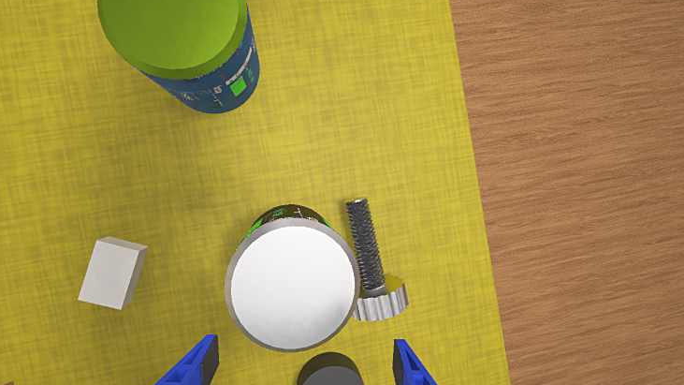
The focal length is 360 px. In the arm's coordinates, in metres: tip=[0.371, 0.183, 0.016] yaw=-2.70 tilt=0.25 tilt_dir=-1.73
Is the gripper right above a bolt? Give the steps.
Bolt: pixel (374, 288)
Spot straight below the gripper: (299, 301)
Error right in the picture ≈ 0.062 m
Error up in the picture ≈ -0.017 m, ignoring height (the point only appears above the landing spot because of the viewpoint)
Picture right, in the arm's axes = (cos(yaw), sin(yaw)) = (cos(-2.70), sin(-2.70)) = (-0.904, -0.427)
Picture up, in the arm's axes = (-sin(yaw), cos(yaw)) = (0.427, -0.904)
Move = error right * picture right + error up * picture up = 0.062 * (-0.904, -0.427) + (-0.017) * (0.427, -0.904) = (-0.063, -0.011) m
Goal = tip + move = (0.371, 0.183) + (-0.063, -0.011) = (0.308, 0.172) m
Distance to move = sqrt((-0.063)^2 + (-0.011)^2) = 0.064 m
Lined up (within 0.02 m)? 0.064 >= 0.02, so no
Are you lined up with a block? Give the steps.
Block: pixel (112, 273)
Spot straight below the gripper: (299, 301)
Error right in the picture ≈ -0.134 m
Error up in the picture ≈ -0.007 m, ignoring height (the point only appears above the landing spot because of the viewpoint)
Picture right, in the arm's axes = (cos(yaw), sin(yaw)) = (cos(-2.70), sin(-2.70)) = (-0.904, -0.427)
Picture up, in the arm's axes = (-sin(yaw), cos(yaw)) = (0.427, -0.904)
Move = error right * picture right + error up * picture up = -0.134 * (-0.904, -0.427) + (-0.007) * (0.427, -0.904) = (0.118, 0.064) m
Goal = tip + move = (0.371, 0.183) + (0.118, 0.064) = (0.489, 0.247) m
Distance to move = sqrt(0.118^2 + 0.064^2) = 0.134 m
Lined up (within 0.02 m)? 0.134 >= 0.02, so no
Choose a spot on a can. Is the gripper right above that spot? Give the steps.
Can: pixel (292, 281)
Spot straight below the gripper: (299, 301)
Error right in the picture ≈ -0.005 m
Error up in the picture ≈ 0.011 m
Picture right, in the arm's axes = (cos(yaw), sin(yaw)) = (cos(-2.70), sin(-2.70)) = (-0.904, -0.427)
Picture up, in the arm's axes = (-sin(yaw), cos(yaw)) = (0.427, -0.904)
Move = error right * picture right + error up * picture up = -0.005 * (-0.904, -0.427) + 0.011 * (0.427, -0.904) = (0.009, -0.008) m
Goal = tip + move = (0.371, 0.183) + (0.009, -0.008) = (0.380, 0.175) m
Distance to move = sqrt(0.009^2 + (-0.008)^2) = 0.012 m
Lined up (within 0.02 m)? 0.012 < 0.02, so yes
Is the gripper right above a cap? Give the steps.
Cap: pixel (330, 382)
Spot straight below the gripper: (299, 301)
Error right in the picture ≈ 0.030 m
Error up in the picture ≈ -0.095 m
Picture right, in the arm's axes = (cos(yaw), sin(yaw)) = (cos(-2.70), sin(-2.70)) = (-0.904, -0.427)
Picture up, in the arm's axes = (-sin(yaw), cos(yaw)) = (0.427, -0.904)
Move = error right * picture right + error up * picture up = 0.030 * (-0.904, -0.427) + (-0.095) * (0.427, -0.904) = (-0.068, 0.073) m
Goal = tip + move = (0.371, 0.183) + (-0.068, 0.073) = (0.303, 0.256) m
Distance to move = sqrt((-0.068)^2 + 0.073^2) = 0.100 m
Lined up (within 0.02 m)? 0.100 >= 0.02, so no
